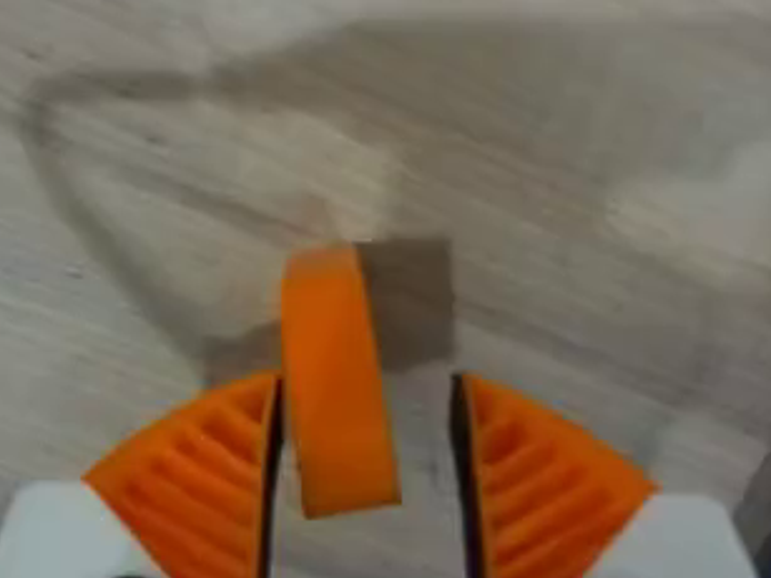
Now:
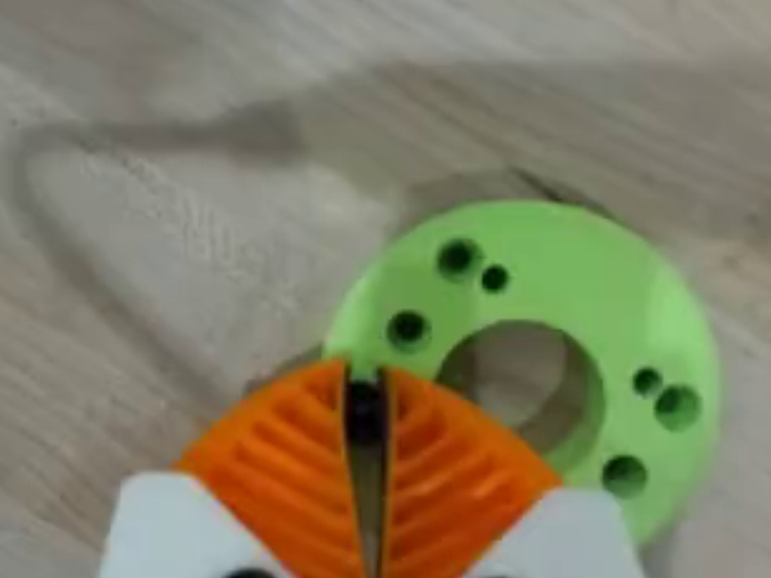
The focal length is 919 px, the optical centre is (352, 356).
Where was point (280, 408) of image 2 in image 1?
moved
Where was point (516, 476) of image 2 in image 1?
moved
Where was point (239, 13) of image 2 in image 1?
out of view
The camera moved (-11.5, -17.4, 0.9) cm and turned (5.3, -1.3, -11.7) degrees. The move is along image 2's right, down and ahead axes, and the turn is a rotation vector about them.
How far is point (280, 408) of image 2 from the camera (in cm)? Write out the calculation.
Same point in image 1: it moved, so can't triangulate
Depth ~ 17.9 cm
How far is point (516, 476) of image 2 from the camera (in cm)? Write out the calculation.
Same point in image 1: it moved, so can't triangulate
Depth ~ 16.8 cm
